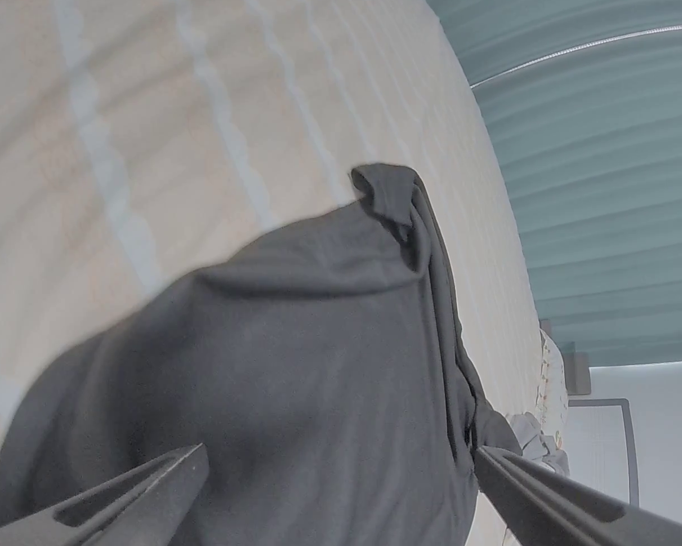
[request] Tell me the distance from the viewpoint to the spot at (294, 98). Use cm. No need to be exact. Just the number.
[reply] 21
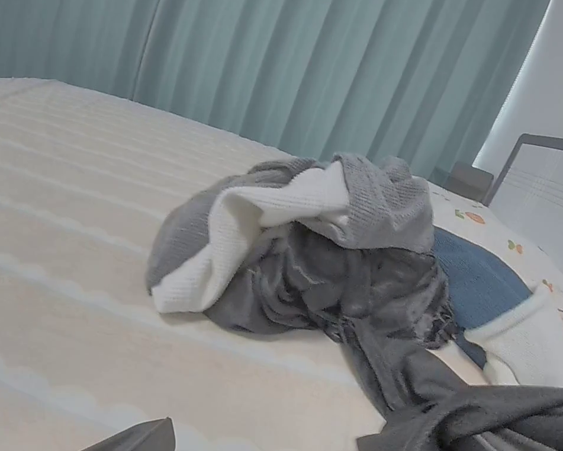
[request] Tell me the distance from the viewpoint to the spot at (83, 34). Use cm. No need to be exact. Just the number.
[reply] 139
